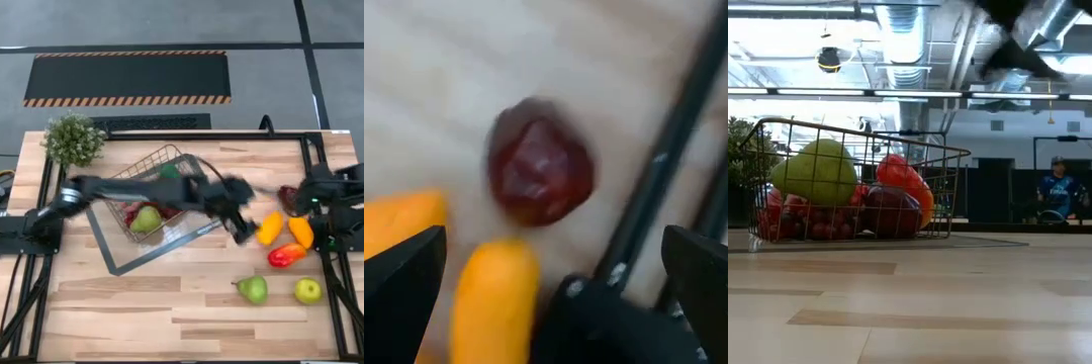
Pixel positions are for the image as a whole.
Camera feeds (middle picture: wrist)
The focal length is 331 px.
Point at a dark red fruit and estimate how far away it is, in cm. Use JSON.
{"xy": [541, 171], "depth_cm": 19.2}
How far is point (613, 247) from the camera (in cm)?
24.2
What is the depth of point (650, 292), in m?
0.252
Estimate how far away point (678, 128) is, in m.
0.255
